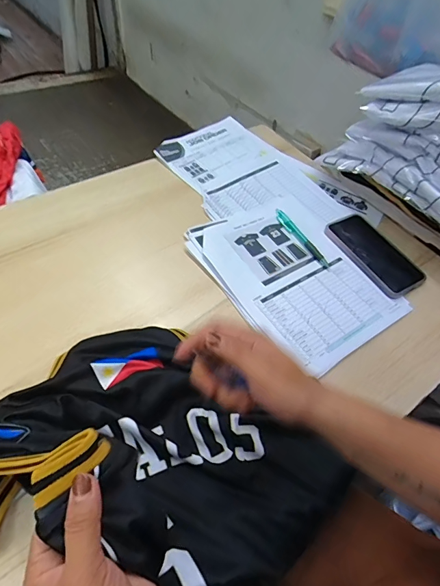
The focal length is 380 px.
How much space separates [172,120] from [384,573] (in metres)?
2.42

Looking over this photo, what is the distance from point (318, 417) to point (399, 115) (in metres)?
0.48

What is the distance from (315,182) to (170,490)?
22.74 inches

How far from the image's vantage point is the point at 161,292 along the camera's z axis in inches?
21.29

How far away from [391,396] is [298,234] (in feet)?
0.94

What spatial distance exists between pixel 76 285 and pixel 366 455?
416 millimetres

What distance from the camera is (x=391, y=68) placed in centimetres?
74.2

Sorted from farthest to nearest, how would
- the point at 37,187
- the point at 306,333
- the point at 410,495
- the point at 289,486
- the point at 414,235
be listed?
the point at 37,187 → the point at 414,235 → the point at 306,333 → the point at 289,486 → the point at 410,495

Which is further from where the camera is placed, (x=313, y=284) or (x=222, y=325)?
(x=313, y=284)

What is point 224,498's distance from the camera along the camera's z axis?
38.1 cm

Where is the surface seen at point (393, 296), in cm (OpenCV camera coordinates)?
(26.0, 0.5, 55.6)

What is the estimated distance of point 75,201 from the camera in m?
0.65

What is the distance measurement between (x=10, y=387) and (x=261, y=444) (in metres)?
0.29

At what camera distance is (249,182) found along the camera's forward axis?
0.70 meters

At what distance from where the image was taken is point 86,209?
0.64 m

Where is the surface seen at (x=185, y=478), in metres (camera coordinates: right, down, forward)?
(-0.035, 0.194, 0.393)

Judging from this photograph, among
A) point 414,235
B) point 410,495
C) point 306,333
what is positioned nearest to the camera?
point 410,495

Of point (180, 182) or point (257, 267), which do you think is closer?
point (257, 267)

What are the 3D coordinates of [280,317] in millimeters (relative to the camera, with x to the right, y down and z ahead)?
(84, 34, 521)

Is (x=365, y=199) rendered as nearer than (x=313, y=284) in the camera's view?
No

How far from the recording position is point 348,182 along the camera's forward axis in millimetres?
704

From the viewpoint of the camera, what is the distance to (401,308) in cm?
54.9

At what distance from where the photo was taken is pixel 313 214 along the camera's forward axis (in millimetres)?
656
